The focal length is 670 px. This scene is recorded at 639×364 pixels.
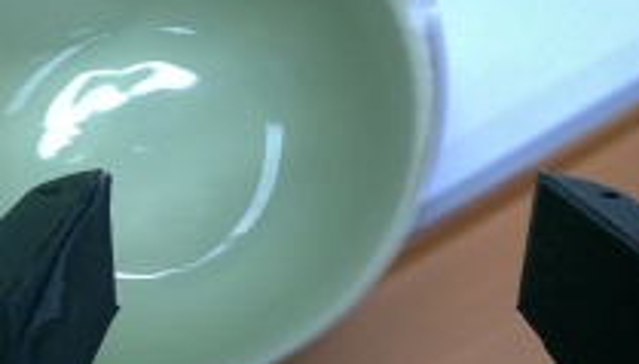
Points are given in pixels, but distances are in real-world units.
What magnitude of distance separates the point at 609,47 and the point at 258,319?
0.17 metres

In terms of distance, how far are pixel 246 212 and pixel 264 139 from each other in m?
0.02

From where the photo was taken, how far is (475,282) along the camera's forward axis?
0.21 meters

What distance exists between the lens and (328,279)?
0.483 feet

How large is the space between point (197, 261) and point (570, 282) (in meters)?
0.12

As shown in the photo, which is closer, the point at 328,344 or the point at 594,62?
the point at 328,344

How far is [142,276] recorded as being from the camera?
0.604ft

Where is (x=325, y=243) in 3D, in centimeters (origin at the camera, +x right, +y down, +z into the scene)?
(0.1, 1.5, 16.0)

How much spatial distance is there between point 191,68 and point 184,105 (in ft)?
0.04

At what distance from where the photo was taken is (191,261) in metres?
0.19

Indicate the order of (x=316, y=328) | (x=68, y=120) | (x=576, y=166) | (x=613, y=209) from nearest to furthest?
(x=613, y=209), (x=316, y=328), (x=68, y=120), (x=576, y=166)

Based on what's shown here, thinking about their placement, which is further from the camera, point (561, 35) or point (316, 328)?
point (561, 35)

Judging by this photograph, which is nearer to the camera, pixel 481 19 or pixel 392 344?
pixel 392 344

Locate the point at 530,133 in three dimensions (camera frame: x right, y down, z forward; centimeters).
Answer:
(7.0, -1.6, 23.0)

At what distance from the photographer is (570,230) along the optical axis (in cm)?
9.4

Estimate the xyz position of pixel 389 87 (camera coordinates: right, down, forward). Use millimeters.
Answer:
(16, -22, 154)

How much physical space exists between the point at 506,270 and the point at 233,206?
0.09 meters

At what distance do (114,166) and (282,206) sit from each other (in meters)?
0.05

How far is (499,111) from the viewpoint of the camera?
229 millimetres

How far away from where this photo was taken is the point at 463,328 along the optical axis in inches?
8.11

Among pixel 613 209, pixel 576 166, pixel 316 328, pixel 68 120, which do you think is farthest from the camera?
pixel 576 166

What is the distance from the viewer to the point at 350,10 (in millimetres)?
160

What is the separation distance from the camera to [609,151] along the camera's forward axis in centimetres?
23.2
